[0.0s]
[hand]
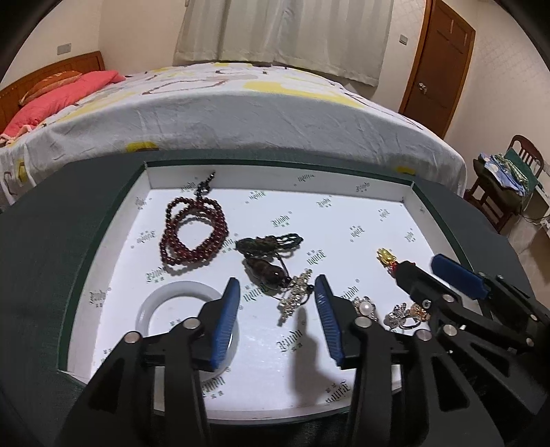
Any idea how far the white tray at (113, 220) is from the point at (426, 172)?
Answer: 23.6 in
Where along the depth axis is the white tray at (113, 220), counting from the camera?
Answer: 5.5 in
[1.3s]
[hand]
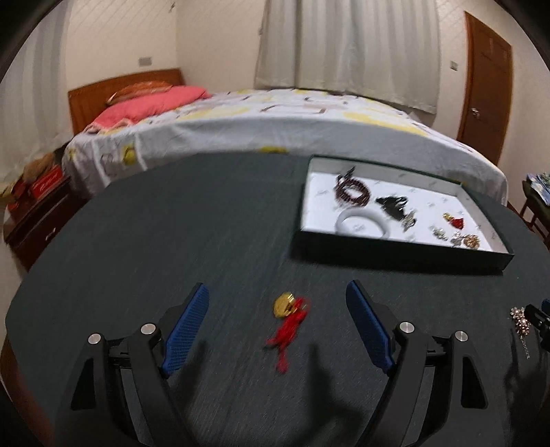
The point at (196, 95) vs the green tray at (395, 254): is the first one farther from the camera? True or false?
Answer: true
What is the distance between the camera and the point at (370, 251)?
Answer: 7.8 in
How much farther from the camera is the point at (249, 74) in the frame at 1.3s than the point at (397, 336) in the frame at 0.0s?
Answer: 58.8 in
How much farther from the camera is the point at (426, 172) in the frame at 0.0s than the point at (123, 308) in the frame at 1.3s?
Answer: 10.2 in
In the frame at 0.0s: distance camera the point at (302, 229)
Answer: 7.7 in
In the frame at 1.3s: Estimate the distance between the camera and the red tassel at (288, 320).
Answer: 6.2 in
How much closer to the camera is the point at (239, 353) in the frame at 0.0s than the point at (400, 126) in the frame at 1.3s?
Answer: 15.3 in
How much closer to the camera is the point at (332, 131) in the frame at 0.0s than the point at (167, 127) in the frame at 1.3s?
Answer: 8.2 in
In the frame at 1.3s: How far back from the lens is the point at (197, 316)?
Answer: 3.8 in
